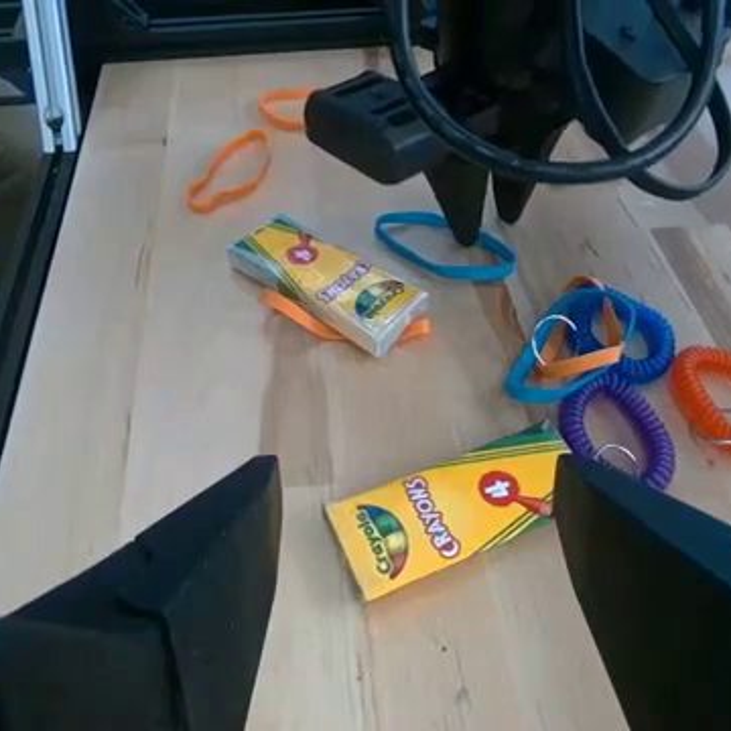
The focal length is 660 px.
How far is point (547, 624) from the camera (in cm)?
22.4
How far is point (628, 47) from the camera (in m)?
0.23
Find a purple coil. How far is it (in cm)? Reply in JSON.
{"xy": [610, 386], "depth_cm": 28.2}
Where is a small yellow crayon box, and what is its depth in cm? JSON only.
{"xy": [443, 514], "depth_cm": 23.6}
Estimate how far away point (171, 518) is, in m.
0.08
